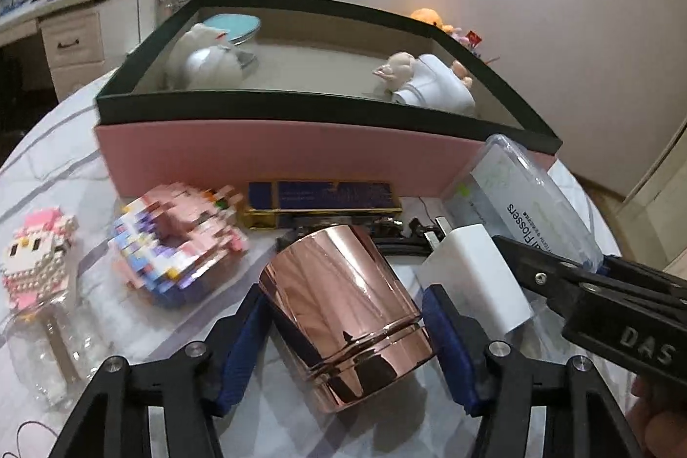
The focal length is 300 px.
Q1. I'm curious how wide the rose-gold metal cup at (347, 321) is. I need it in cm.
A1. about 4.2 cm

